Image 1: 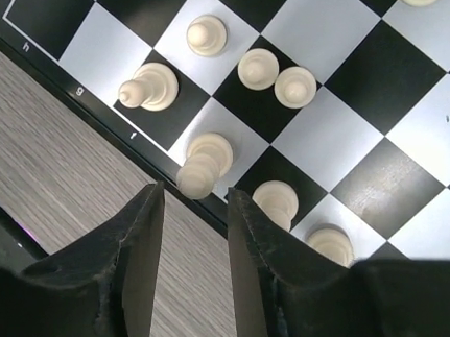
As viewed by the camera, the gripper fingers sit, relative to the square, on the left.
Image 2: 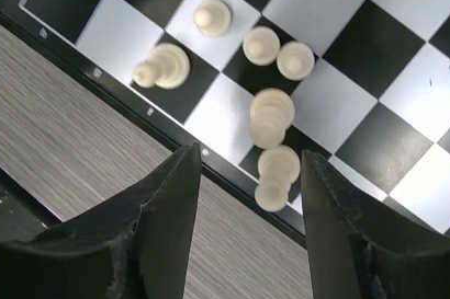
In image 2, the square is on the right.
